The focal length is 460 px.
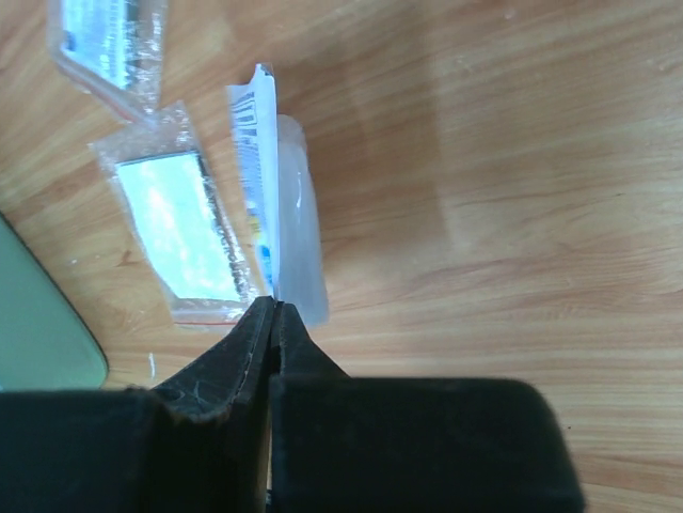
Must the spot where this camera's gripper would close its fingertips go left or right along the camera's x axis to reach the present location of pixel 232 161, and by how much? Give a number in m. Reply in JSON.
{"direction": "left", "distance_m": 0.034}

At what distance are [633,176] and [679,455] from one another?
111 mm

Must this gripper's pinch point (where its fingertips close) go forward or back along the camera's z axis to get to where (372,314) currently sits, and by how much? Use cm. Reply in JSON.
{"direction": "forward", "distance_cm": 7.9}

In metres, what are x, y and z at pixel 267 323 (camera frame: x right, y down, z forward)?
(-0.019, 0.017, 0.115)

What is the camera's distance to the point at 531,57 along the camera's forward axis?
0.15m

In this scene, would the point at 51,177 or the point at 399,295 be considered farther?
the point at 51,177

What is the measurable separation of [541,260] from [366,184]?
0.07 metres

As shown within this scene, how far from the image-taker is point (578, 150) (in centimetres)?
15.8

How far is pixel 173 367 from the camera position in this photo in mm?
341

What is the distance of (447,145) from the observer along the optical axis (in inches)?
6.94

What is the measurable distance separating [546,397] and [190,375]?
6.67 inches

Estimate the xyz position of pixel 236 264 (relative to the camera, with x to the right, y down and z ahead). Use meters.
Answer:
(-0.060, 0.005, 0.254)

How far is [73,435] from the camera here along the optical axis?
0.097 ft

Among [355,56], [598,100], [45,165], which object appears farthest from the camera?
[45,165]

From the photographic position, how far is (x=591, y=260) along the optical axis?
171 mm

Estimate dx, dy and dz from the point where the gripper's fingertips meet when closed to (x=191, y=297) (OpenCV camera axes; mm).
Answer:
(-75, 9, 139)

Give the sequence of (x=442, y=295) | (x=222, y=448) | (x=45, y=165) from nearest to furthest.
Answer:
1. (x=222, y=448)
2. (x=442, y=295)
3. (x=45, y=165)

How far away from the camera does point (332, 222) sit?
216mm

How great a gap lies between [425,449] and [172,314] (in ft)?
1.00

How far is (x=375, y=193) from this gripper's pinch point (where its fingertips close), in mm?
76

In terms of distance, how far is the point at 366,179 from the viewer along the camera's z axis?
198 millimetres

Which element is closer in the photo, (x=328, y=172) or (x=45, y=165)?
(x=328, y=172)

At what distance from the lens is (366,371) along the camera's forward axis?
0.806ft

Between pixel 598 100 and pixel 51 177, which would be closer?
pixel 598 100

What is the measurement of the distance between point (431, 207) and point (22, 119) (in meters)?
0.29

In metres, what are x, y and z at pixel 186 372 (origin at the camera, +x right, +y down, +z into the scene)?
(-0.029, 0.021, 0.082)

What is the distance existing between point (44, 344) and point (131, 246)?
13.9 cm
